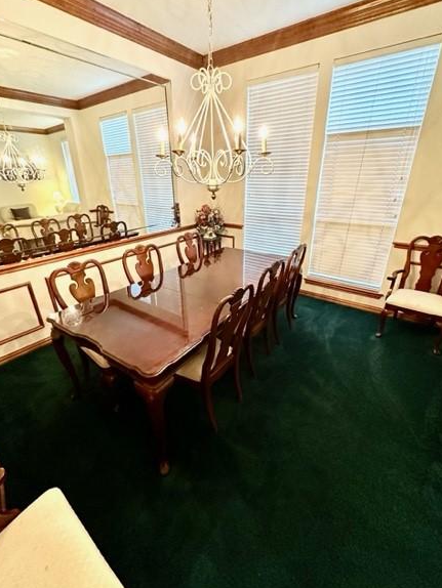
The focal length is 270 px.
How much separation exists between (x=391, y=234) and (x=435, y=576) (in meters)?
2.59

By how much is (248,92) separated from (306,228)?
68.9 inches

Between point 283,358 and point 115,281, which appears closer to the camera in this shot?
point 283,358

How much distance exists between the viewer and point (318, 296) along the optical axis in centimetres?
344

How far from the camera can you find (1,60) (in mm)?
2038

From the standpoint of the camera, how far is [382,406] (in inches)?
74.3

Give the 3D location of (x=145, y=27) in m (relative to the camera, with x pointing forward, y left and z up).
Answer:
(2.52, 0.74, 2.60)

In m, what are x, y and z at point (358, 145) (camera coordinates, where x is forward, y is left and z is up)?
(2.68, -1.39, 1.51)

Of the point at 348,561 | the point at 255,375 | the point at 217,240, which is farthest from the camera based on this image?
the point at 217,240

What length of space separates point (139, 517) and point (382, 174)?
3.32 m

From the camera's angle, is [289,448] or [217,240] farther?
[217,240]

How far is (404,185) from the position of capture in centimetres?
257

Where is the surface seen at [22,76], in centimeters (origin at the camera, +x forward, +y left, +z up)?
(221, 171, 187)

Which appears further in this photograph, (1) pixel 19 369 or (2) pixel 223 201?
(2) pixel 223 201

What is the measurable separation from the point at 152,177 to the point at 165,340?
2828 mm

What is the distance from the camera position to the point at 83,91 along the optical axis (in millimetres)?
2720

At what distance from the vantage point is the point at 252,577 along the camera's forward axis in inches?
44.1

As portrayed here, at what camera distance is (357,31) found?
238 centimetres

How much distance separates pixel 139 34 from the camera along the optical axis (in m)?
2.53

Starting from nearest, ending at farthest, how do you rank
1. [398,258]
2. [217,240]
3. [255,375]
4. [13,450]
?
1. [13,450]
2. [255,375]
3. [398,258]
4. [217,240]

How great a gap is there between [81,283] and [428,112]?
320cm

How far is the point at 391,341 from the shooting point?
2559 mm

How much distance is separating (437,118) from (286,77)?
4.97 ft
